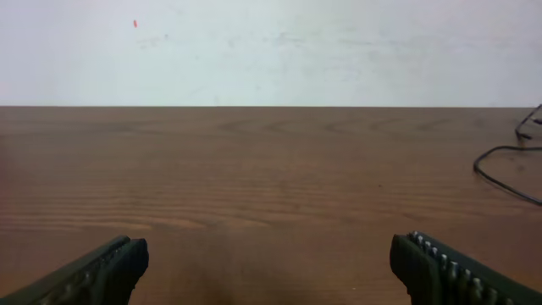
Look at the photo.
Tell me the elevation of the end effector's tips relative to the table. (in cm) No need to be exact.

16

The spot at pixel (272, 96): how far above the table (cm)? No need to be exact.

3

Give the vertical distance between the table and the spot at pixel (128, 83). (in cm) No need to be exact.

6

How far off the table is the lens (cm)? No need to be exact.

24

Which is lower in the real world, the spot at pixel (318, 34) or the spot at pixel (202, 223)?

spot at pixel (202, 223)

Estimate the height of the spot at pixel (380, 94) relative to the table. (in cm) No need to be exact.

4

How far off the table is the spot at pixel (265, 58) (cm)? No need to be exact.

11

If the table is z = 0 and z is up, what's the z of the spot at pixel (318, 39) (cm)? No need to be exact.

15

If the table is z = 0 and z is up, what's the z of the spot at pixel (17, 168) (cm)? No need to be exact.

0

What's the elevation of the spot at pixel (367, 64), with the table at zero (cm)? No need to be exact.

10

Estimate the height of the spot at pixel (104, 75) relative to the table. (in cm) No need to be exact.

8

